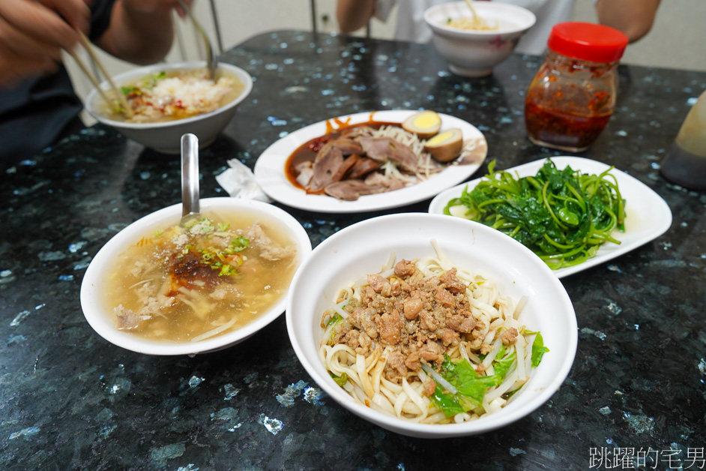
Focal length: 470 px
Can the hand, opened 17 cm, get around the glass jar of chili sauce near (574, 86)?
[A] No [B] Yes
[B] Yes
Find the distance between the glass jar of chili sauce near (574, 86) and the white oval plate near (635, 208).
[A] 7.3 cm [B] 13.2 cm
[B] 13.2 cm
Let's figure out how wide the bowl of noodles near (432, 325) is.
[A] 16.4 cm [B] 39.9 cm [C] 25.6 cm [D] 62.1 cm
[A] 16.4 cm
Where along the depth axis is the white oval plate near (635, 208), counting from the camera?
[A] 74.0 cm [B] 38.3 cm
[B] 38.3 cm
